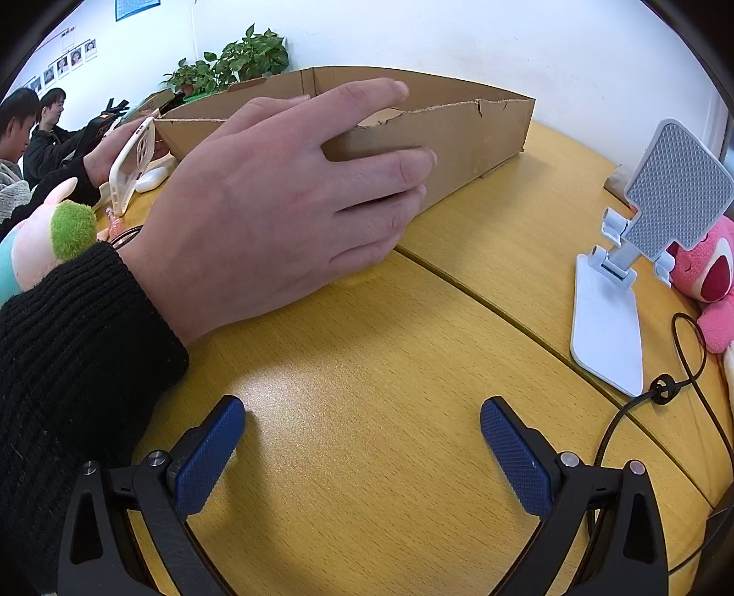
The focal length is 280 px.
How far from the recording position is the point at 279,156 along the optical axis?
0.279 ft

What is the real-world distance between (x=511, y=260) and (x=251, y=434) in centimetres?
17.7

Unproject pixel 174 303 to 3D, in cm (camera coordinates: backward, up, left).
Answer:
(-9.4, 0.5, 7.5)

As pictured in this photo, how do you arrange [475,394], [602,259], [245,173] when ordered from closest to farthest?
[245,173] < [475,394] < [602,259]

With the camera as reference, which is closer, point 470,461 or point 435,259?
point 470,461

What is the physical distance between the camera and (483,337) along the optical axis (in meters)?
0.13

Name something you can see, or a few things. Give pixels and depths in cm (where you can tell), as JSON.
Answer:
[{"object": "cream phone case", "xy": [133, 165]}, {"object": "white folding phone stand", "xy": [610, 321]}, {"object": "box", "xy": [471, 141], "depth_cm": 17.6}, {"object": "pink plush toy", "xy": [707, 275]}, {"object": "black knitted sleeve", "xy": [69, 349]}, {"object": "thin black cable", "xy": [665, 390]}]

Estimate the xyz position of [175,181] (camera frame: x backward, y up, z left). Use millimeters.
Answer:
(-78, 50, 69)

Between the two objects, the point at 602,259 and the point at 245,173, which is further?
the point at 602,259

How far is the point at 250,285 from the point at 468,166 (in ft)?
0.64

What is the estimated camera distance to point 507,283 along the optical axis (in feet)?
0.49

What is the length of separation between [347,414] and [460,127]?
0.19 metres

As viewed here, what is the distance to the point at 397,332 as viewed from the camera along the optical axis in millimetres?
132

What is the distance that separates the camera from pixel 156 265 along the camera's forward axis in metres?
0.08

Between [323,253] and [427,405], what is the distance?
7.7cm

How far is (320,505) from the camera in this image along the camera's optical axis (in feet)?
0.29

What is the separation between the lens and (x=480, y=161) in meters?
0.21

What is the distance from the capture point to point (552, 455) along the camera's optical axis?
0.209 feet
